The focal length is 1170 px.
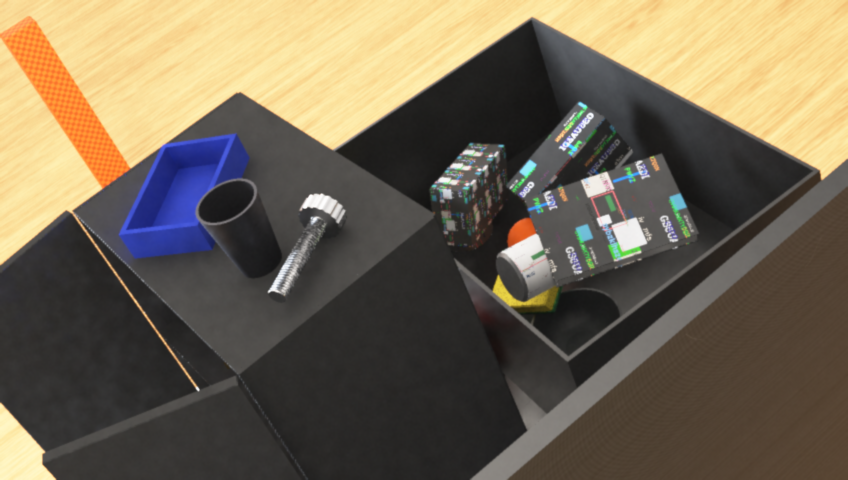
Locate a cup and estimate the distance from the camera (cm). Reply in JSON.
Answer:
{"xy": [242, 231], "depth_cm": 117.9}

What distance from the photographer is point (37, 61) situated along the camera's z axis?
10.262 feet

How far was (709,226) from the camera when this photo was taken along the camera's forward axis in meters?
1.719

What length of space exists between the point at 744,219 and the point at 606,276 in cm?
21.2

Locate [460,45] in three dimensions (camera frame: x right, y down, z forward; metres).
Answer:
(0.120, -0.639, 3.838)

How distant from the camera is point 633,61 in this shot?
3.485 meters

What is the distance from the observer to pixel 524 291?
1.540m

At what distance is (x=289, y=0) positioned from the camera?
4.419 metres

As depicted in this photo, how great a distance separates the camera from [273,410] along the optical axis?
3.882ft

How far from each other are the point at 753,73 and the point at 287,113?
1502mm

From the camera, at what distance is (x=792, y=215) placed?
891 mm

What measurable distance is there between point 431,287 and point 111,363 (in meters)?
0.525

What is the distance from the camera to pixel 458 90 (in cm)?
184.3

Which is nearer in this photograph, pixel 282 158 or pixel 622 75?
pixel 282 158

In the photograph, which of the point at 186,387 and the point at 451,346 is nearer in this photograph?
the point at 451,346

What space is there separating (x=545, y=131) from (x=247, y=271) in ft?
2.889

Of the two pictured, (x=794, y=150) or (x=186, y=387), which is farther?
(x=794, y=150)

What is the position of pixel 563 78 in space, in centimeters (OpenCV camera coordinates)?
(22.5, -26.1, 188.6)

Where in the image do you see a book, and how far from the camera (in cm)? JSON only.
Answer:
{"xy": [611, 220], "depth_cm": 154.0}
